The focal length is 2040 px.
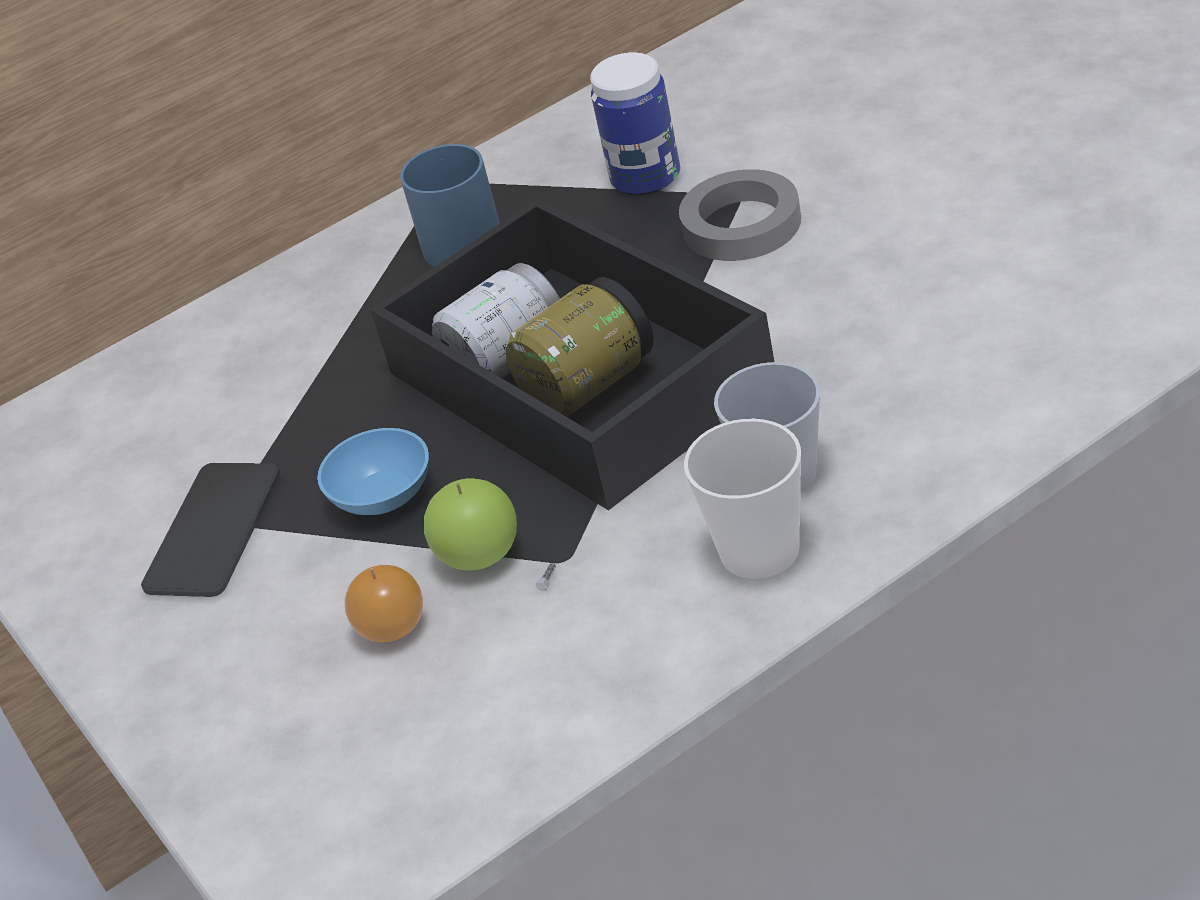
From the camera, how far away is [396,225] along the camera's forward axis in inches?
80.75

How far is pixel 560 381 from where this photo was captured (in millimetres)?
1717

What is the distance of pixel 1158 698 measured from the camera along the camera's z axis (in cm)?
250.0

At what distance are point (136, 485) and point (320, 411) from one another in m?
0.17

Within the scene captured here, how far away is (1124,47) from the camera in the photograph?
6.715ft

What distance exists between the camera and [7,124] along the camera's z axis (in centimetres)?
202.4

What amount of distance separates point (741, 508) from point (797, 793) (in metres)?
1.05

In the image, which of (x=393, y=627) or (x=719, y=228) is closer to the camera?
(x=393, y=627)

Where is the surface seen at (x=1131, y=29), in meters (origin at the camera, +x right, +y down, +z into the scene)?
(0.538, -0.425, 2.069)

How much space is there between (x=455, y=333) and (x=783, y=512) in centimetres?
38.3

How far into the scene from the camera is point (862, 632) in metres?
2.67

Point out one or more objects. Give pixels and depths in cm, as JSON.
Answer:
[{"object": "bolt", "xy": [544, 580], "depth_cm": 161.7}, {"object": "phone", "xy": [211, 530], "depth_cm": 173.7}]

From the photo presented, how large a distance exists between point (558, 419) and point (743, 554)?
19.9 centimetres

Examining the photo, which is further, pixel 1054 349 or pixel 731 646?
pixel 1054 349

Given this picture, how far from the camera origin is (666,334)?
183.1 cm

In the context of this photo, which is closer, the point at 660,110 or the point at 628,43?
the point at 660,110

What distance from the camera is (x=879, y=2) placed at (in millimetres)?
2200

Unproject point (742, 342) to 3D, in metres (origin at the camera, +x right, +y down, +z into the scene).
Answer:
(0.119, -0.090, 1.704)
